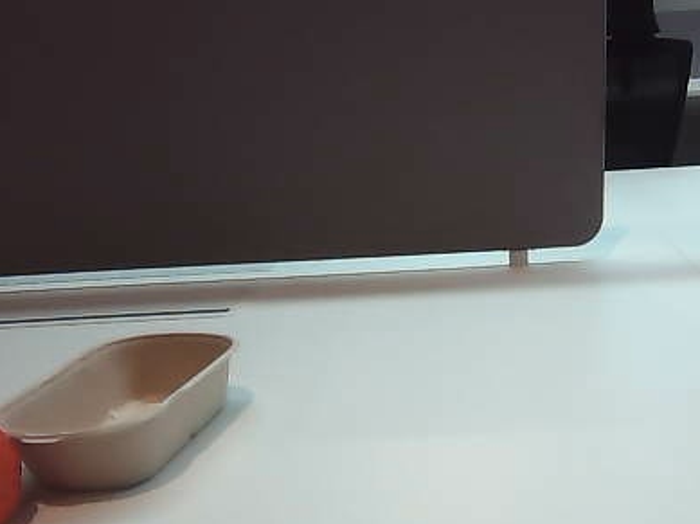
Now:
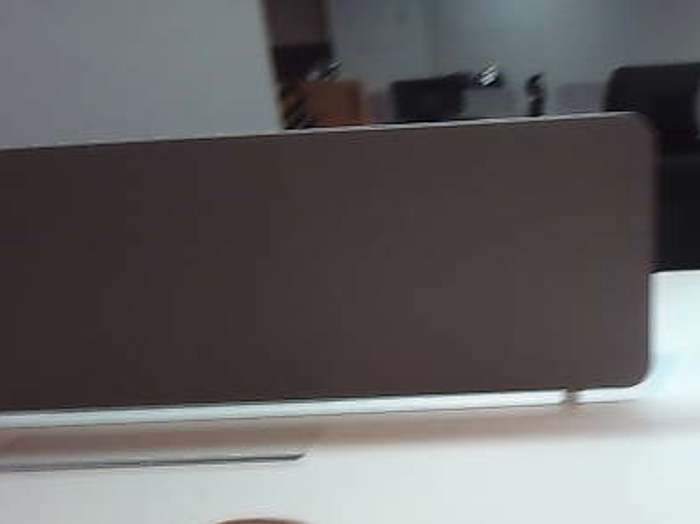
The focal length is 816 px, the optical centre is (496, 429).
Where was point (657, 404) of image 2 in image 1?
[607, 262]
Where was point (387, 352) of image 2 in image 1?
[322, 205]
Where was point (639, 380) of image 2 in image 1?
[590, 238]
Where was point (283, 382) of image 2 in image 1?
[211, 241]
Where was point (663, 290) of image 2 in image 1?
[616, 184]
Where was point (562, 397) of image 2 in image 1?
[509, 258]
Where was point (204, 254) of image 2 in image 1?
[119, 92]
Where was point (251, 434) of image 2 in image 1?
[177, 295]
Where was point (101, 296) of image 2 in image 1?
[10, 141]
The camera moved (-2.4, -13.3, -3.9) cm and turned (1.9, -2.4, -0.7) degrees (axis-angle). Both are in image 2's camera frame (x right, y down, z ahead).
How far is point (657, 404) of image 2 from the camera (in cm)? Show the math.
In image 1: (607, 262)
Lens distortion: small
Corrected for the turn = (607, 262) rotated by (-1.9, 2.4, 0.7) degrees = (643, 291)
Parallax in y = 291 - 404 = -113 px
Pixels from centre = 291 - 429 = -138 px
Depth = (focal length * move down - pixels from centre * move ahead) / parallax = (816 * (-13.3) - (-138) * (-3.9)) / (-113) = (-10852.8 - 538.2) / (-113) = -11391 / (-113) = 100.8 cm
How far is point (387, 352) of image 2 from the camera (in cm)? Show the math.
In image 1: (322, 205)
Lens distortion: small
Corrected for the turn = (322, 205) rotated by (-1.9, 2.4, 0.7) degrees = (361, 234)
Parallax in y = 234 - 352 = -118 px
Pixels from centre = 234 - 429 = -195 px
Depth = (focal length * move down - pixels from centre * move ahead) / parallax = (816 * (-13.3) - (-195) * (-3.9)) / (-118) = (-10852.8 - 760.5) / (-118) = -11613.3 / (-118) = 98.4 cm
